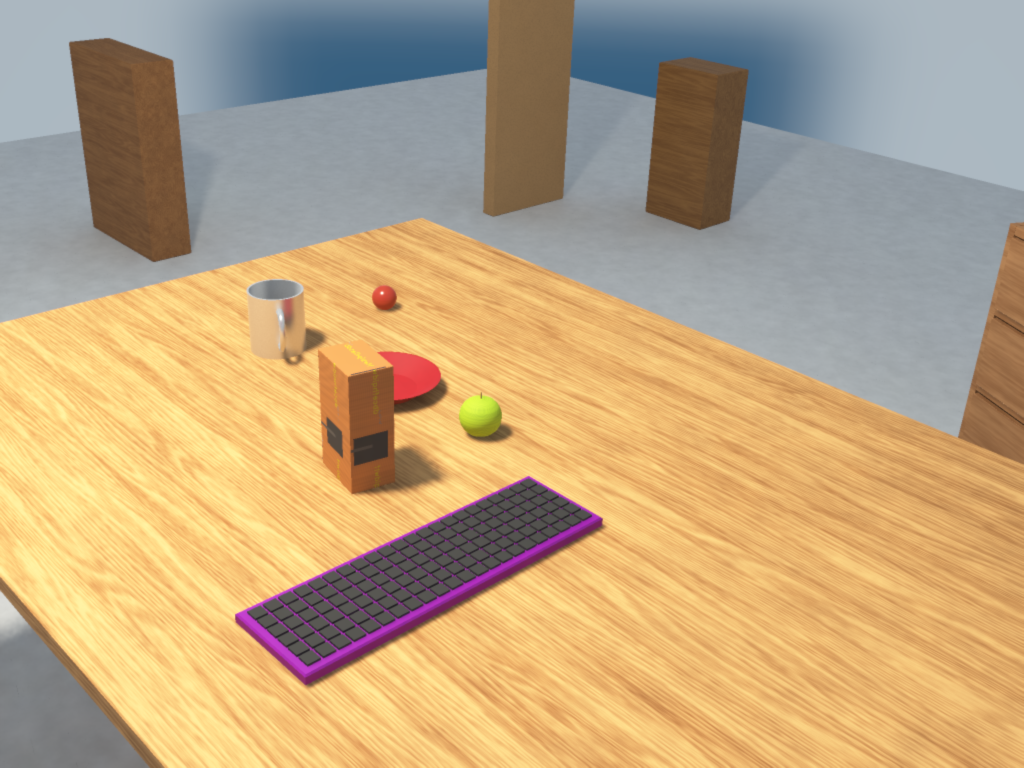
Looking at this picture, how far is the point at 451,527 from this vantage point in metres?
1.357

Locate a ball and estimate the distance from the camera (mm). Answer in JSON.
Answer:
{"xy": [384, 297], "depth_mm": 1945}

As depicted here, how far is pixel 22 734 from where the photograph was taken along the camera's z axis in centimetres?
210.7

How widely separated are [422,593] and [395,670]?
0.108 m

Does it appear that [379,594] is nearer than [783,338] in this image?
Yes

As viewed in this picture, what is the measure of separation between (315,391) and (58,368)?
0.399 m

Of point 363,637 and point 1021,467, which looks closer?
point 363,637

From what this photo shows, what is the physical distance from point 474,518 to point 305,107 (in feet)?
17.947

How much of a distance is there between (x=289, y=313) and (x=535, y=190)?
3.325 meters

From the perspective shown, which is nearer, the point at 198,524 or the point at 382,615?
the point at 382,615

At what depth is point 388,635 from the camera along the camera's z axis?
1.190m

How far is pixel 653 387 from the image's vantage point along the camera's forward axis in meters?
1.745

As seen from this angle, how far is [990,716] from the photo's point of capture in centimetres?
112.8

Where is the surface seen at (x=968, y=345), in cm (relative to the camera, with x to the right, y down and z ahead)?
(153.4, -12.9, 383.7)

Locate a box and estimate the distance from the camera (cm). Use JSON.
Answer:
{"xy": [357, 415], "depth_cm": 140.0}

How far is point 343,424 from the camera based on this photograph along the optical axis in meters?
1.416

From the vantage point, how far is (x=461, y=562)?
1296 mm

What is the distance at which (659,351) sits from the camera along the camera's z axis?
6.109 feet

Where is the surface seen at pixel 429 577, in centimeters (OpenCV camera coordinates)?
(-9.2, 21.5, 126.8)
